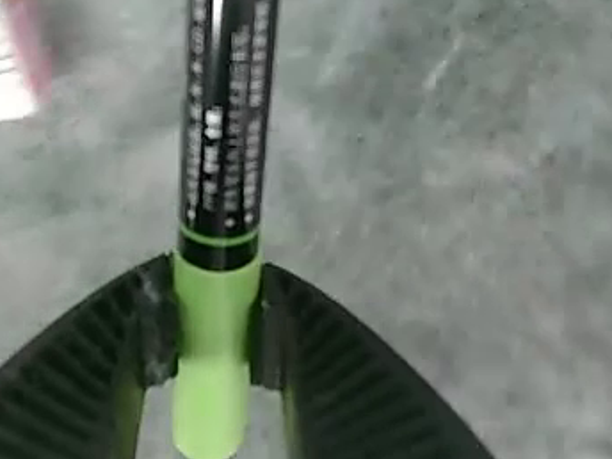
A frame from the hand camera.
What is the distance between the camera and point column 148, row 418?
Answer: 19.9 centimeters.
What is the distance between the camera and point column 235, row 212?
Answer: 11.1 centimeters.
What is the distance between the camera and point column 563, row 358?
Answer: 18.6 centimeters.
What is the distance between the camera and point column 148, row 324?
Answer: 11.6 centimeters.
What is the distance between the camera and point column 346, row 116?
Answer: 15.2 centimeters.
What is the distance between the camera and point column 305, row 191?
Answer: 16.2 centimeters.
